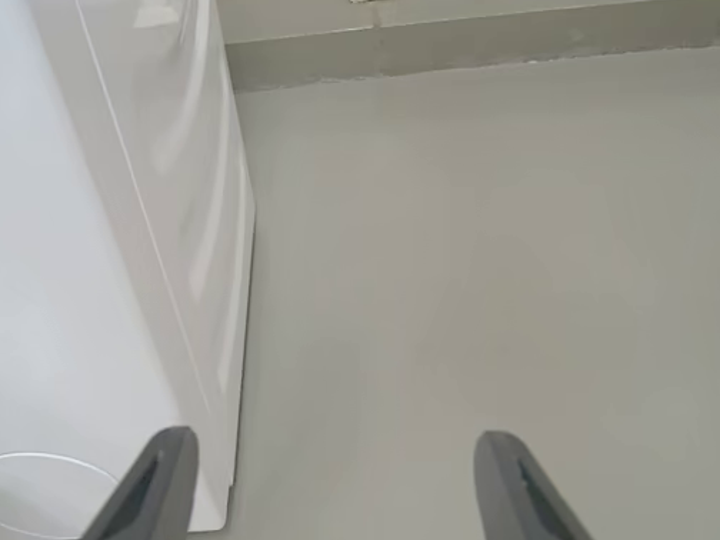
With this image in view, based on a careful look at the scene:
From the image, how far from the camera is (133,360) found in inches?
14.20

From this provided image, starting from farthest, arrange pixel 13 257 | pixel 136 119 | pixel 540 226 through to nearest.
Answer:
pixel 540 226 → pixel 136 119 → pixel 13 257

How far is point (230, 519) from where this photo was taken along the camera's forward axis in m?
0.506

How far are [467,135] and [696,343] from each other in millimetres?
374

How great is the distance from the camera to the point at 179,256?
414mm

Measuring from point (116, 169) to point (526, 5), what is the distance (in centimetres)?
79.1

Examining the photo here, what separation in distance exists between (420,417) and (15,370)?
1.042 ft

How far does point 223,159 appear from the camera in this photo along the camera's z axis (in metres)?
0.594

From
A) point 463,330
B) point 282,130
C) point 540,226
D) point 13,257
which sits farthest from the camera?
point 282,130

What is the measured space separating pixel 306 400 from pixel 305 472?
69 mm

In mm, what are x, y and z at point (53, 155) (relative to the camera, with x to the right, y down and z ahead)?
(-123, -46, 280)

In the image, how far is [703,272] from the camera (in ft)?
2.198

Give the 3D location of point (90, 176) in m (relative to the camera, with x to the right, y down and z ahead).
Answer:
(-0.112, -0.039, 0.290)

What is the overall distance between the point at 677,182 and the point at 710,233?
0.278ft

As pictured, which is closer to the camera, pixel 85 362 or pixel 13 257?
pixel 13 257

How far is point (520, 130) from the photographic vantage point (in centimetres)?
86.4

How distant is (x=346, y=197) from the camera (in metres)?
0.790

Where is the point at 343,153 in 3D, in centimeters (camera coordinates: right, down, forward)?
(-2.0, -13.7, 85.4)

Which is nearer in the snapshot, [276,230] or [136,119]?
[136,119]

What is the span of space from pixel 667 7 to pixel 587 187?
0.342m

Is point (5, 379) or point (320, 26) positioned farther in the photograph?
point (320, 26)

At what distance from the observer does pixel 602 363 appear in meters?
0.596

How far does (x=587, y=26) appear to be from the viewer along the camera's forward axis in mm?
964
